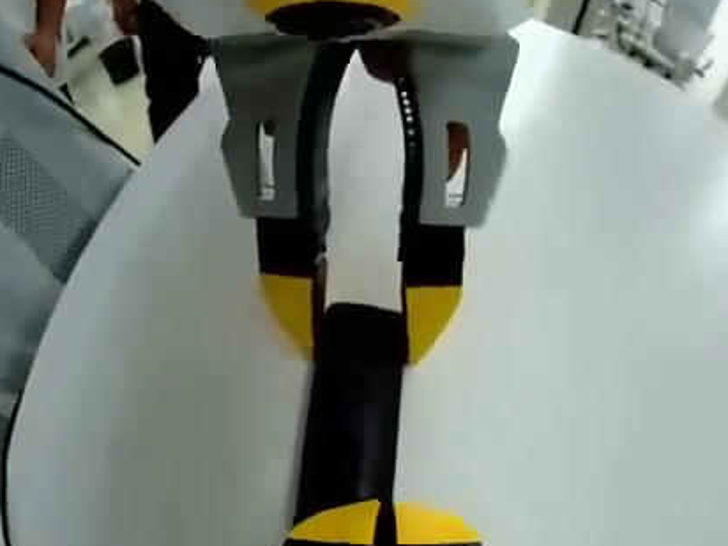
From the camera, how far is point (576,486)? Measure in centimeters. Number only.
13.4
From the camera, how far is point (205,364)? Measure in centimeters. Number only.
16.5
From the camera, how far is point (546,331)? Measure in centimeters. Number only.
18.0
